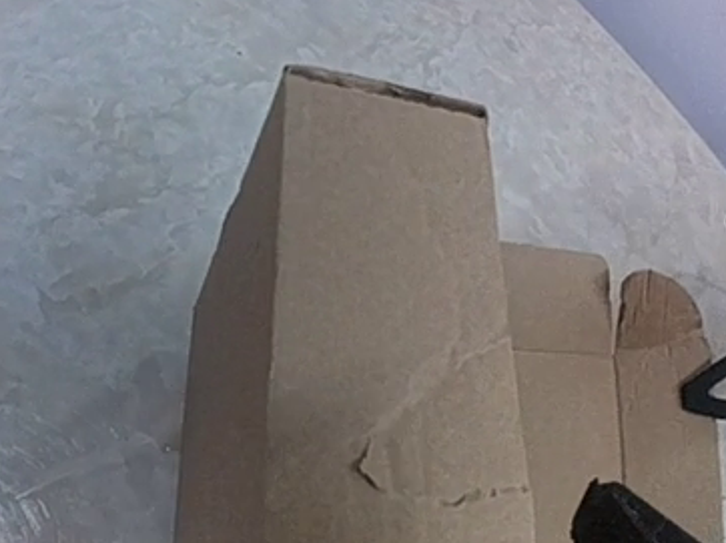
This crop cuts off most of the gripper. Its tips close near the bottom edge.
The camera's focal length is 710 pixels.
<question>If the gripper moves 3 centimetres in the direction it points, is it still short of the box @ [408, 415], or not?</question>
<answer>yep</answer>
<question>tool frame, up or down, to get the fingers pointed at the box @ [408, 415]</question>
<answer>down</answer>
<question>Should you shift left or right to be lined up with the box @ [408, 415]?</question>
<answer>right</answer>
